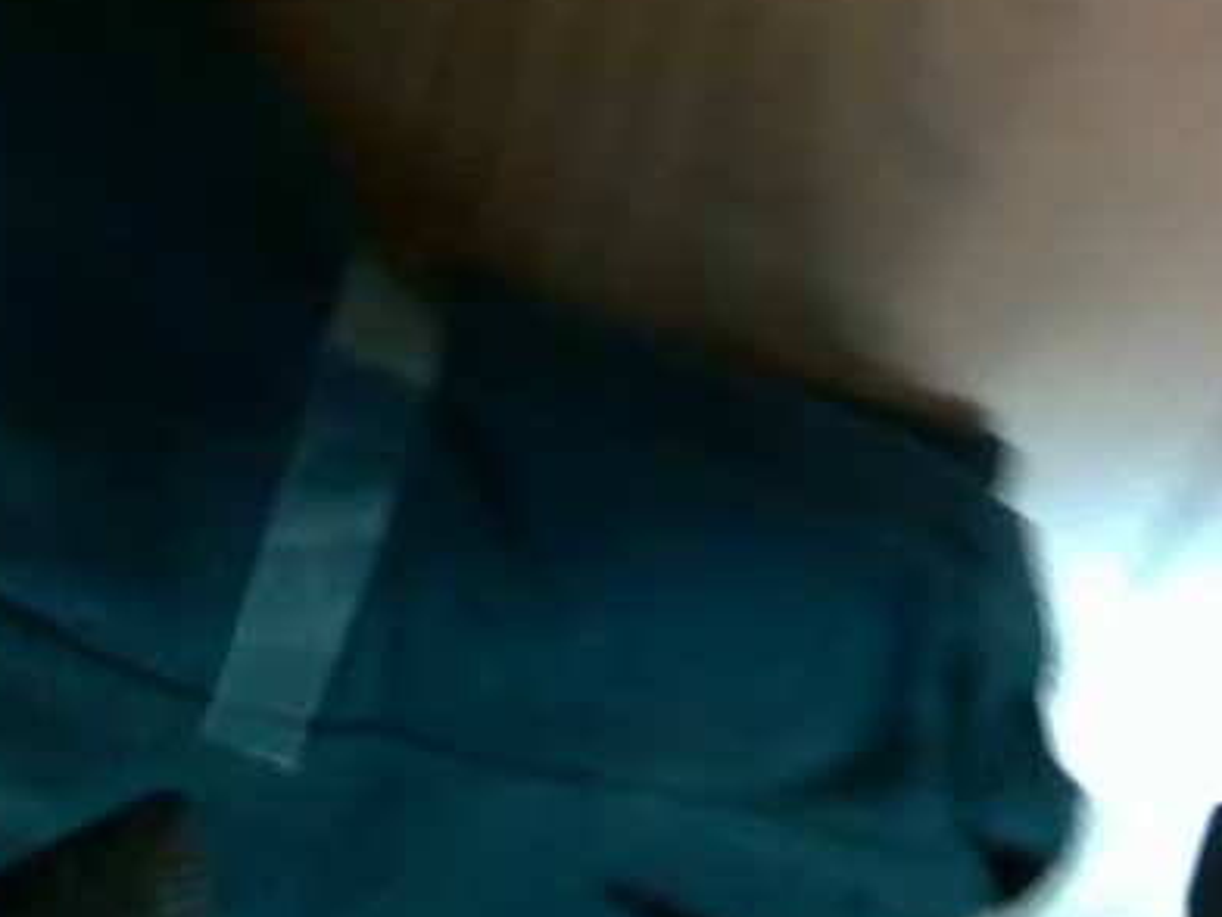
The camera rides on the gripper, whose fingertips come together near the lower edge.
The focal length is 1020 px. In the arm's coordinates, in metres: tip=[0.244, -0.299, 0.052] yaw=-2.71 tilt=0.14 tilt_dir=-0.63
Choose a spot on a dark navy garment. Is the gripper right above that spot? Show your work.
Dark navy garment: at (665, 793)
Spot straight below the gripper: (712, 721)
Gap right in the picture ≈ -0.005 m
Gap up in the picture ≈ -0.012 m
Picture right, in the arm's axes = (cos(yaw), sin(yaw)) = (cos(-2.71), sin(-2.71)) = (-0.908, -0.418)
Picture up, in the arm's axes = (-sin(yaw), cos(yaw)) = (0.418, -0.908)
Move = gap right × picture right + gap up × picture up = -0.005 × (-0.908, -0.418) + (-0.012) × (0.418, -0.908) = (0.000, 0.013) m
New position = tip + move = (0.244, -0.299) + (0.000, 0.013) = (0.244, -0.286) m
Distance to move = √(0.000² + 0.013²) = 0.013 m
Lined up (within 0.02 m)? 0.013 < 0.02, so yes
